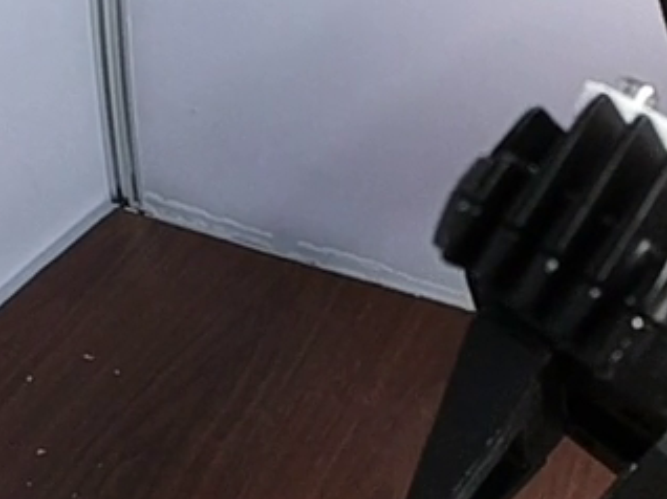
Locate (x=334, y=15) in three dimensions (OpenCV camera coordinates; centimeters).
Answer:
(-0.1, -22.1, 64.6)

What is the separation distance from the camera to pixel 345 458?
542 mm

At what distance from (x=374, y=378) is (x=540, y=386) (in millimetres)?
484

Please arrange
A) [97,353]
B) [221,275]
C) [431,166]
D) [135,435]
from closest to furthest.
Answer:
[135,435]
[97,353]
[431,166]
[221,275]

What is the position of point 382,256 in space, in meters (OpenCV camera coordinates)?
(0.053, 0.008, 0.758)

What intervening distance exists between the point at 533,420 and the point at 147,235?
679 mm

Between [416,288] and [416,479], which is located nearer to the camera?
[416,479]

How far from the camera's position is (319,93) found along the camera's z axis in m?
0.695

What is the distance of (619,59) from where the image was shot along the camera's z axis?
55.0 cm

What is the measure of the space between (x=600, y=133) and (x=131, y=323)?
63.6 cm

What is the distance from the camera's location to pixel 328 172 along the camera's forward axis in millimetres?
737

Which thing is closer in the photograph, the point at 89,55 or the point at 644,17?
the point at 644,17

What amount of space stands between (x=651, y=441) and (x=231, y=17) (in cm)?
64.8

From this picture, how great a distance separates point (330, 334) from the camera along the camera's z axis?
25.98 inches

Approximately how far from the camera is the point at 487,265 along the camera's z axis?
0.070 metres

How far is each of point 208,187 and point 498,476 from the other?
2.295 ft

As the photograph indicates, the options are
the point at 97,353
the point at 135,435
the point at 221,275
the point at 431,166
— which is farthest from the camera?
the point at 221,275

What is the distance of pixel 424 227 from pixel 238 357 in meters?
0.234

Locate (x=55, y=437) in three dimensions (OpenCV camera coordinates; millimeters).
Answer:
(-231, 154, 541)

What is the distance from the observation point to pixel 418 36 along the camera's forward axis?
62.1 centimetres

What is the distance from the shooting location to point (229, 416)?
22.56 inches

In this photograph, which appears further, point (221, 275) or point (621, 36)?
point (221, 275)

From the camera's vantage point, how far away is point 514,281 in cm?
7.0
